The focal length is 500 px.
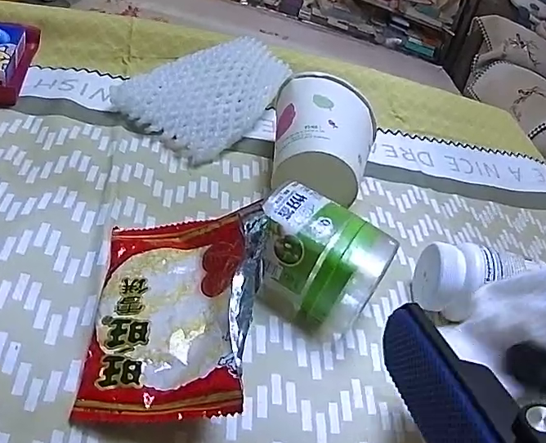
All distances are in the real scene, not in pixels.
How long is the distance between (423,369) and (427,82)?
237.5 centimetres

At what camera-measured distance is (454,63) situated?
7.954ft

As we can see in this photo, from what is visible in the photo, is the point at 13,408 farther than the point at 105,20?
No

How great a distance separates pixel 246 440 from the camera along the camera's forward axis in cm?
20.6

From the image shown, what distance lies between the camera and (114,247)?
25.5 cm

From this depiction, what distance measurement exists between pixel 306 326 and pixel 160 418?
103 mm

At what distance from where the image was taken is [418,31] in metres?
2.523

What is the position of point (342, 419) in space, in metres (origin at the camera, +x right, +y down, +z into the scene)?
(0.036, 0.094, 0.228)

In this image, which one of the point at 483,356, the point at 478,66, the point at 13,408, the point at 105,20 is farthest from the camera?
the point at 478,66

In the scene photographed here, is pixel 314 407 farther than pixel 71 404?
Yes

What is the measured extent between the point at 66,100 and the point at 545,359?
0.345 meters

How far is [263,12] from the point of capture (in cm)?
240.1

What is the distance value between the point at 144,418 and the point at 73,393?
3.6 centimetres

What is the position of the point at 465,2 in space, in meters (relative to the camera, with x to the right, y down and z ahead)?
(1.117, -1.165, 2.479)

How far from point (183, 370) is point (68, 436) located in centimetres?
5.5

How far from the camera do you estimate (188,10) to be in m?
2.145

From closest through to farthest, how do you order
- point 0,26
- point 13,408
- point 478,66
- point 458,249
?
point 13,408, point 458,249, point 0,26, point 478,66

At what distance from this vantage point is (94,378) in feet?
0.644

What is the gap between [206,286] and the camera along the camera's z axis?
0.232 metres

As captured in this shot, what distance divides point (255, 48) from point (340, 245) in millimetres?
236

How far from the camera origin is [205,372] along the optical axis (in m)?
0.193

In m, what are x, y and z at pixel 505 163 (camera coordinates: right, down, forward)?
(0.241, -0.054, 0.478)

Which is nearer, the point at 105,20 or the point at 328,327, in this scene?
the point at 328,327
